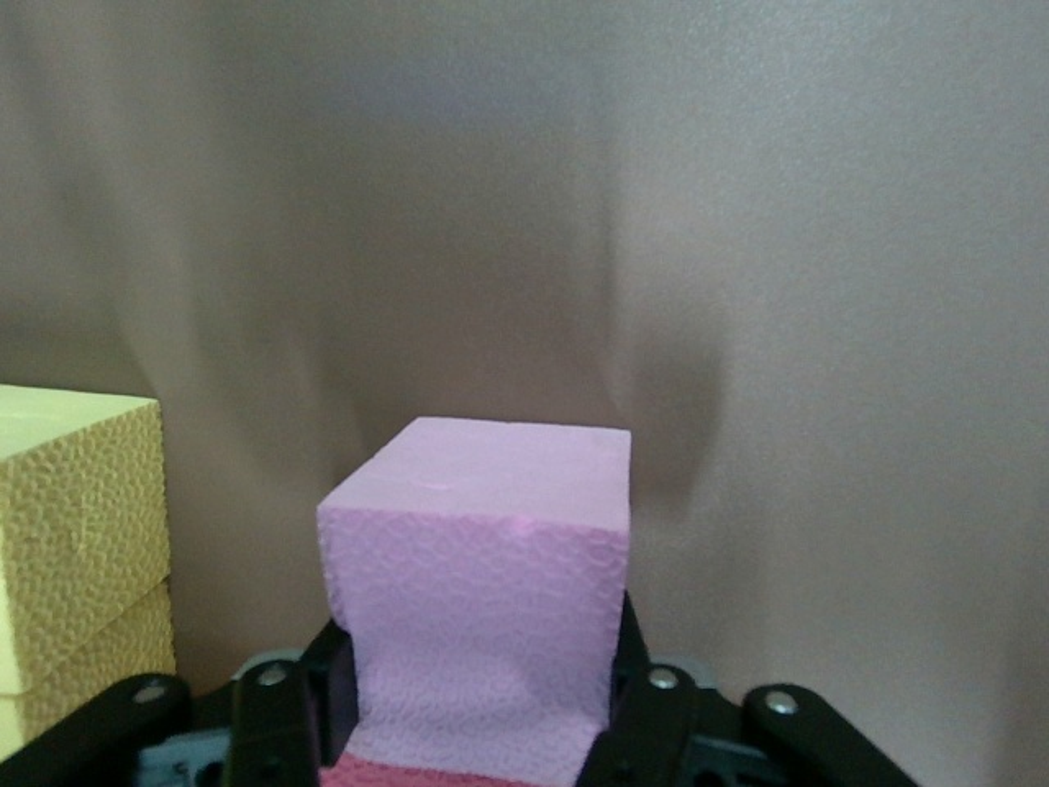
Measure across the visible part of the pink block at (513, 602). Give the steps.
Physical span ≈ 5.7 cm
Endpoints: (328, 590), (620, 610)
Span in pixels = √((620 - 328)² + (610 - 590)²) = 293 px
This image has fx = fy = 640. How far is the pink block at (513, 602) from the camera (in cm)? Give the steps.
Distance from the camera = focal length · physical span / span in pixels = 640 · 5.7 / 293 = 12.5 cm
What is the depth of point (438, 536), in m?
0.117
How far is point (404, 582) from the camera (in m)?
0.121
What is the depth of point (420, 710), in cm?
12.8
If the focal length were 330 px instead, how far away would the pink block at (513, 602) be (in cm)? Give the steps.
Distance from the camera = focal length · physical span / span in pixels = 330 · 5.7 / 293 = 6.4 cm
